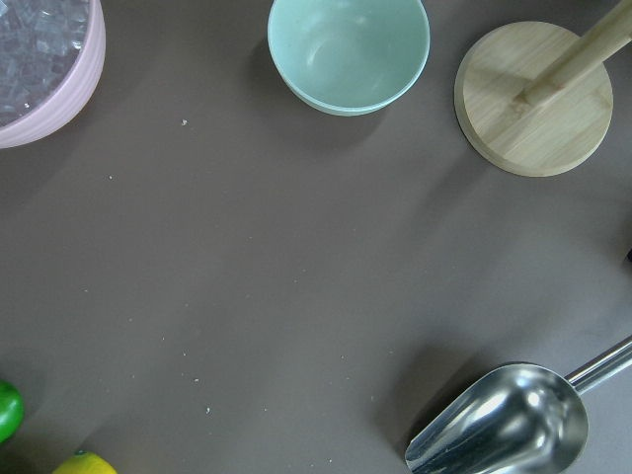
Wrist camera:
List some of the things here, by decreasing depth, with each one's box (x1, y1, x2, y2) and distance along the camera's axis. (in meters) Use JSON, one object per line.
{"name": "light green bowl", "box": [268, 0, 430, 116], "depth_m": 0.425}
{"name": "wooden paper towel holder", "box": [454, 0, 632, 177], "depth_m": 0.411}
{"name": "metal scoop", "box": [405, 336, 632, 474], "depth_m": 0.380}
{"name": "green lime", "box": [0, 380, 24, 442], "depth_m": 0.358}
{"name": "pink bowl", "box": [0, 0, 106, 149], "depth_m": 0.340}

